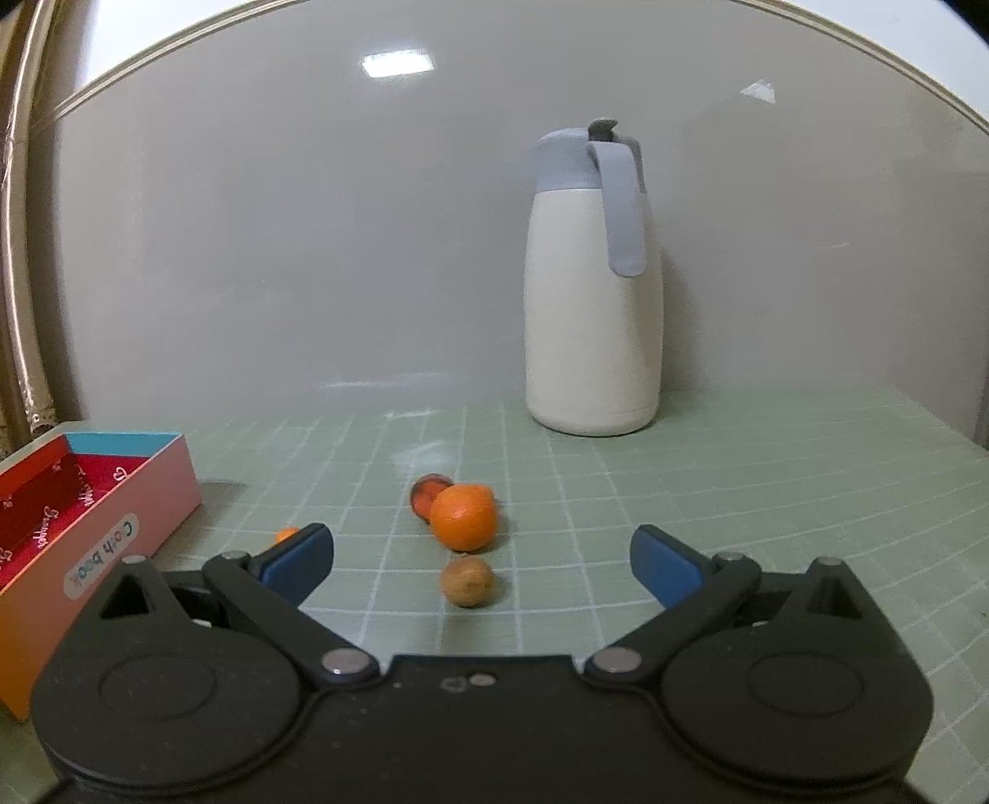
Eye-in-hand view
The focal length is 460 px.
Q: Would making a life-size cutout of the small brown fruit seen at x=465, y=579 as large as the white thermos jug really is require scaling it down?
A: No
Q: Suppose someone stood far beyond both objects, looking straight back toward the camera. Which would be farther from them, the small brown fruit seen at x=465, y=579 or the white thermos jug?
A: The small brown fruit
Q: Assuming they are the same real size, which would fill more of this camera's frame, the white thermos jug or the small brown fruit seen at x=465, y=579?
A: The small brown fruit
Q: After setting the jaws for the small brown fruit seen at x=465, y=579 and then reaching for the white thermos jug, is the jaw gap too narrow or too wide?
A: Too narrow
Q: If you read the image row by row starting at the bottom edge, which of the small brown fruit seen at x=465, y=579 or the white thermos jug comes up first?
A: The small brown fruit
